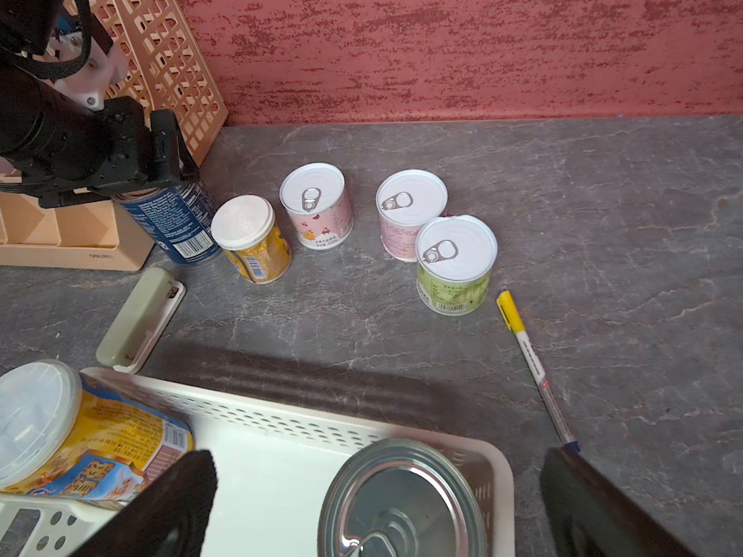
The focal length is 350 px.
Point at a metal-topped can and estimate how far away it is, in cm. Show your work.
Position in the image: (401, 524)
Endpoints: (321, 515), (480, 515)
Size in the image = 480 − 321 = 159 px
Actual size ≈ 8.3 cm
Depth = focal length × actual size / size in the image = 350 × 8.3 / 159 = 18.3 cm
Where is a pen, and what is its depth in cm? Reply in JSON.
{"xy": [506, 305], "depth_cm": 35.1}
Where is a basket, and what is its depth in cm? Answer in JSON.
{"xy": [278, 447], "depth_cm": 31.4}
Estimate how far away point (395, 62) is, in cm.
51.1
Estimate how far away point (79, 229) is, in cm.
45.0
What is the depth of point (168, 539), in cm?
8.0
